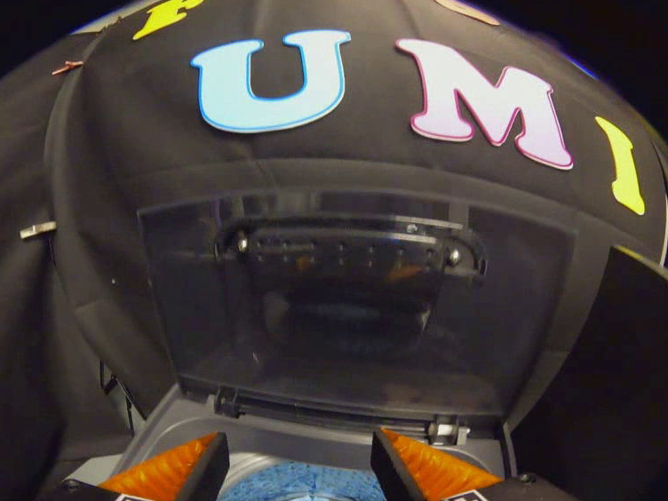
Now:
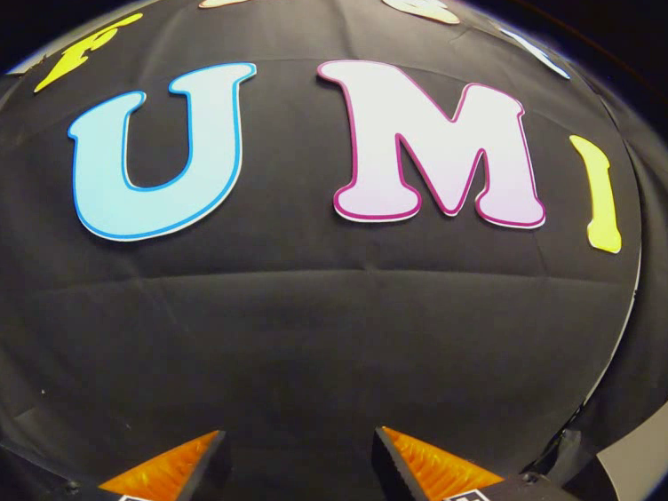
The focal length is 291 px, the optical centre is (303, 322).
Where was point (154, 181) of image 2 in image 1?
[274, 95]
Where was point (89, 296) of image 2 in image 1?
[199, 175]
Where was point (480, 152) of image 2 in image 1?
[517, 109]
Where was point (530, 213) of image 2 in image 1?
[560, 158]
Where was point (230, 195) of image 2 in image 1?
[336, 108]
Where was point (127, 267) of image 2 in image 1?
[242, 151]
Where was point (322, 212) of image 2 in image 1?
[402, 127]
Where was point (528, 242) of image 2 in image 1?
[560, 179]
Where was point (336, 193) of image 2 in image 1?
[412, 117]
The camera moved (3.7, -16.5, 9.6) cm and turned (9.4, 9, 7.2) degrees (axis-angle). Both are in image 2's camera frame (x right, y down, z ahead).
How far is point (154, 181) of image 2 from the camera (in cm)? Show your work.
In image 1: (274, 95)
Lens distortion: too large to triangulate
Depth ~ 31.1 cm
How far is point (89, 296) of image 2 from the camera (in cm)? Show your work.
In image 1: (199, 175)
Lens distortion: too large to triangulate
Depth ~ 37.1 cm
